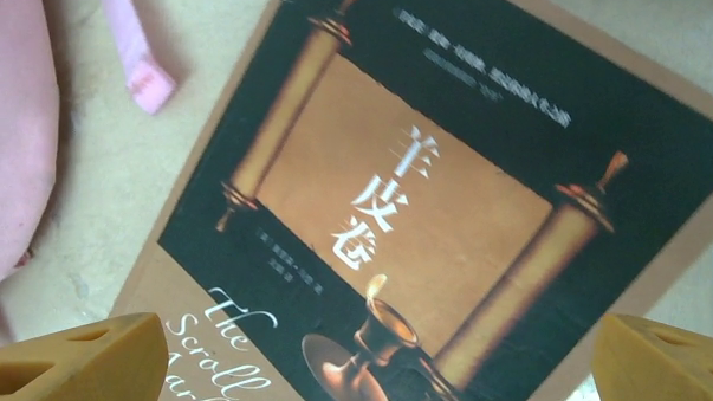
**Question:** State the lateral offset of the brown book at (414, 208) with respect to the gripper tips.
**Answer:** 9 millimetres right

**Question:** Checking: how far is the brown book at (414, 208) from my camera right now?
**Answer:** ~139 millimetres

